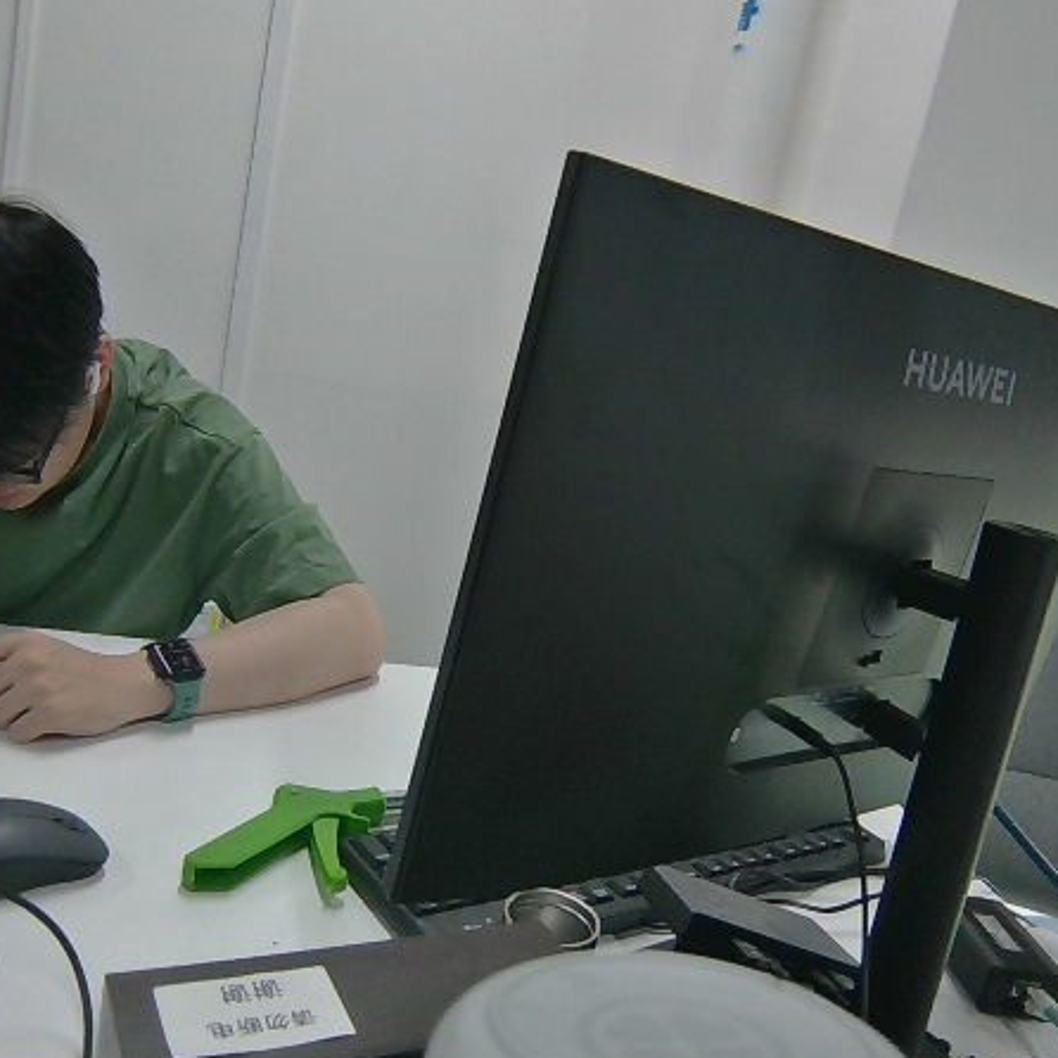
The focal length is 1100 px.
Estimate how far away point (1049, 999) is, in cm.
68.9
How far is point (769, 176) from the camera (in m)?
1.980
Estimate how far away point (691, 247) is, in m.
0.425
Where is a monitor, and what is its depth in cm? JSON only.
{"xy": [767, 413], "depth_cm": 47.9}
